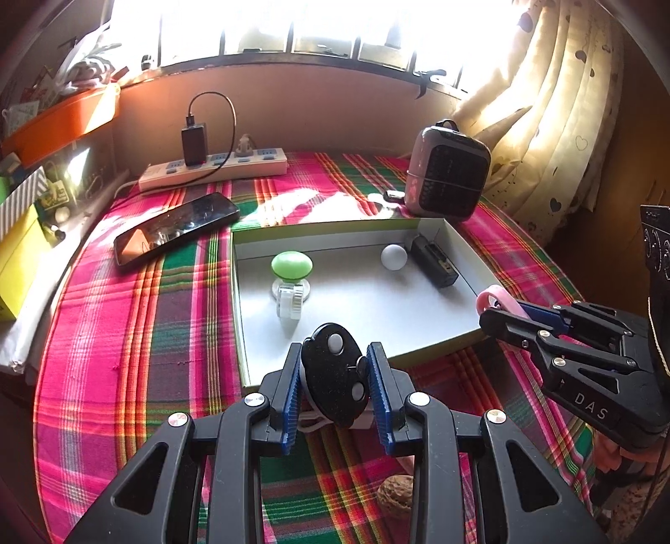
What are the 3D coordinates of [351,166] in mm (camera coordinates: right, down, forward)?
(32, -224, 456)

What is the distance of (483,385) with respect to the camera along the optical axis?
7.14 inches

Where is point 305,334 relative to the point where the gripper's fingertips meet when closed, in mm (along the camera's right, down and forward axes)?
(-22, 4, 64)

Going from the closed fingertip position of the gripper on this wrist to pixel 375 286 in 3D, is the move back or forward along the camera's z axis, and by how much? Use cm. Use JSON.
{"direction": "forward", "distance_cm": 11.0}

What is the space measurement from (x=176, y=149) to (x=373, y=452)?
1.989 ft

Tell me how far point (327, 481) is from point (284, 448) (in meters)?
0.09

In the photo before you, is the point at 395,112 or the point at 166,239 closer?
the point at 166,239

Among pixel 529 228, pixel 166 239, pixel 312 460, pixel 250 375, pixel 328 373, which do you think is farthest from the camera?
pixel 529 228

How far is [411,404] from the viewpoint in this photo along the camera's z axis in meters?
0.07

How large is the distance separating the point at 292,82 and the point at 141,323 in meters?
0.50

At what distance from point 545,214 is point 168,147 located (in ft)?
3.70

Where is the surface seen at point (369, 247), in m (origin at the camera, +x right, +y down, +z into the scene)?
(0.038, -0.040, 0.278)

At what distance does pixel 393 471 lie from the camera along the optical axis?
132mm

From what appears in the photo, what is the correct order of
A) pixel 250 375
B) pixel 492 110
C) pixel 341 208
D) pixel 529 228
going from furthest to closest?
1. pixel 529 228
2. pixel 492 110
3. pixel 341 208
4. pixel 250 375

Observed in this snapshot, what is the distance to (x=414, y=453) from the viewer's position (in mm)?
65

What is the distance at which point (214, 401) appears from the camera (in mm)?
149

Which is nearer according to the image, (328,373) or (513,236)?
(328,373)

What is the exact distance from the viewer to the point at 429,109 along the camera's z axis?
1.577 ft

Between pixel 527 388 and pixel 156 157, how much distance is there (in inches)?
28.37

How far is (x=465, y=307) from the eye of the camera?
23.7 cm

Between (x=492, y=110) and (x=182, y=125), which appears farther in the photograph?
(x=492, y=110)

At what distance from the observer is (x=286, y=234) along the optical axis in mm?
236

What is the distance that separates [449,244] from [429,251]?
0.05m

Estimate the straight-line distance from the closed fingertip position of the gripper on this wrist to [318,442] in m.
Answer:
0.07

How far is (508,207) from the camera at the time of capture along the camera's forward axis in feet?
2.09

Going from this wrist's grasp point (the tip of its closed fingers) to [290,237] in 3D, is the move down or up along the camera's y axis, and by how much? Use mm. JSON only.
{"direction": "up", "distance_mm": 80}

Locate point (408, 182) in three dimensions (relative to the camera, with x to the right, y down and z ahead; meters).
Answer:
(0.101, -0.141, 0.327)
